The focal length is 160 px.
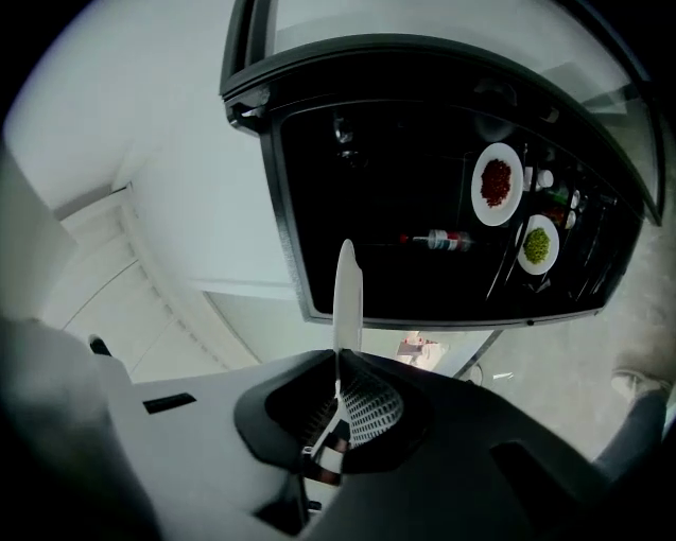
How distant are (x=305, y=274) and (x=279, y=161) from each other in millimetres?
166

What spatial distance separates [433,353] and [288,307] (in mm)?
1178

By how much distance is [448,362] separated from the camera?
967 millimetres

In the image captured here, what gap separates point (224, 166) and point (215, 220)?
0.896 feet

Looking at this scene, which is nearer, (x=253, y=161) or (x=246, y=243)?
(x=253, y=161)

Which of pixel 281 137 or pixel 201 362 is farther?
pixel 201 362

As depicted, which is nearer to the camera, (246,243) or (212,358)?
(246,243)

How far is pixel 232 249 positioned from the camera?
2.448ft

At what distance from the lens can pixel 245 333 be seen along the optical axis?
167.0 centimetres

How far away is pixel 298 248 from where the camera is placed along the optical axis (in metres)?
0.232

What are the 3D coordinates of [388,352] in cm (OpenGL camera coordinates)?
(46.2, -74.8, -133.4)

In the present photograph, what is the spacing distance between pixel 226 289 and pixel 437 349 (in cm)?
152.7

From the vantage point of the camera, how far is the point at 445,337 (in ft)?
2.548

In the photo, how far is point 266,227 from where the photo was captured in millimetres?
632

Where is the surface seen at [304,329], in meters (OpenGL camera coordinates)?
(-0.287, -0.498, -1.301)

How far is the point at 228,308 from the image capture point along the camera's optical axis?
1424 millimetres

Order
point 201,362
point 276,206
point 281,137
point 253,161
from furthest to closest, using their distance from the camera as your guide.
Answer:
point 201,362 → point 253,161 → point 276,206 → point 281,137

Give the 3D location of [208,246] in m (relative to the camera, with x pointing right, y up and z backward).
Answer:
(-0.736, 0.137, -0.770)

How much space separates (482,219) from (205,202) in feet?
3.306

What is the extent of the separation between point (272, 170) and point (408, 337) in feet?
4.617

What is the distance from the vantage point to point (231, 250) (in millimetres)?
750

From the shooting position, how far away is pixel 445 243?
0.411 meters

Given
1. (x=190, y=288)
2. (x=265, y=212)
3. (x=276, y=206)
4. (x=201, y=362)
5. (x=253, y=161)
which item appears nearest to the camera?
(x=276, y=206)
